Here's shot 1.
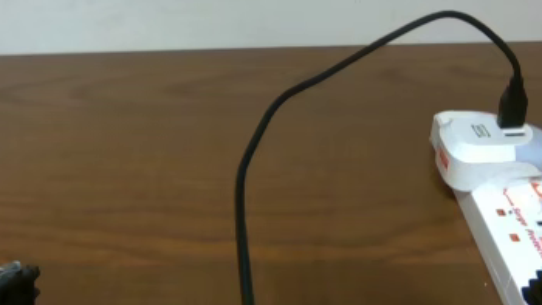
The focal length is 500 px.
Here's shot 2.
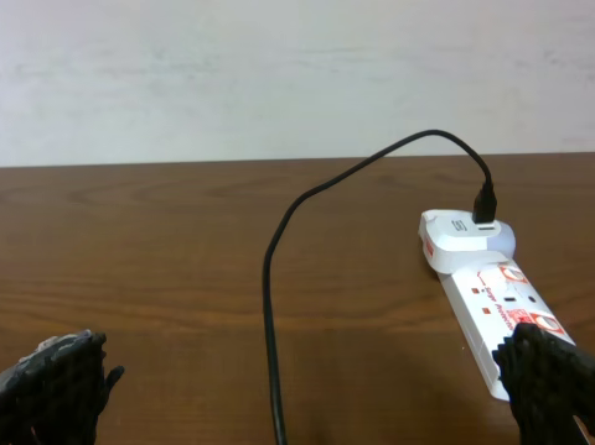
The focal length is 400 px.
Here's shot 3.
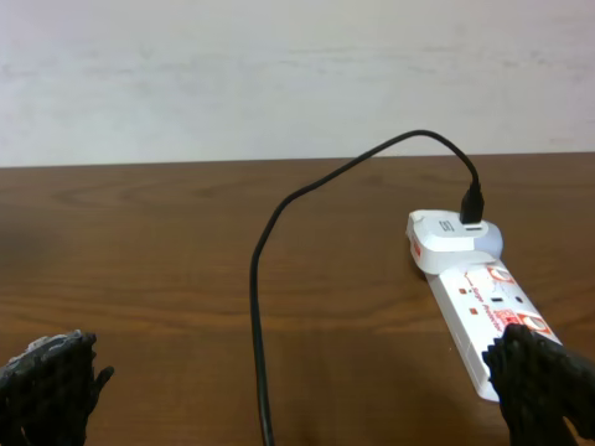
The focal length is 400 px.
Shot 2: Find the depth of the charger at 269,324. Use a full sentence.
The charger at 269,324 sits 326 millimetres from the camera.
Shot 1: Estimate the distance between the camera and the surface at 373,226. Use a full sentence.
The range from the camera to the surface at 373,226 is 345 millimetres.
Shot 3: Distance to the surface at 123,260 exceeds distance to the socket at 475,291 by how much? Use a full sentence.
The range offset of the surface at 123,260 beyond the socket at 475,291 is 89 millimetres.
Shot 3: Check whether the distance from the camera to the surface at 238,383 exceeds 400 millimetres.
no
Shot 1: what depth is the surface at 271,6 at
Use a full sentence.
Along the camera's viewing axis, the surface at 271,6 is 583 millimetres out.
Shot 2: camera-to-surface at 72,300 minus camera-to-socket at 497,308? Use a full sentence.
From the camera, the surface at 72,300 is more distant than the socket at 497,308 by 64 millimetres.
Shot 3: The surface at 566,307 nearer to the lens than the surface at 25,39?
yes
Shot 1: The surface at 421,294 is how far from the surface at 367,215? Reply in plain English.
Straight-line distance, the surface at 367,215 to the surface at 421,294: 71 millimetres.
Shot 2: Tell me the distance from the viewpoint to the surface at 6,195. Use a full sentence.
The camera is separated from the surface at 6,195 by 560 millimetres.
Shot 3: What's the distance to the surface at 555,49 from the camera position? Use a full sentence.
Relative to the camera, the surface at 555,49 sits at a depth of 533 millimetres.
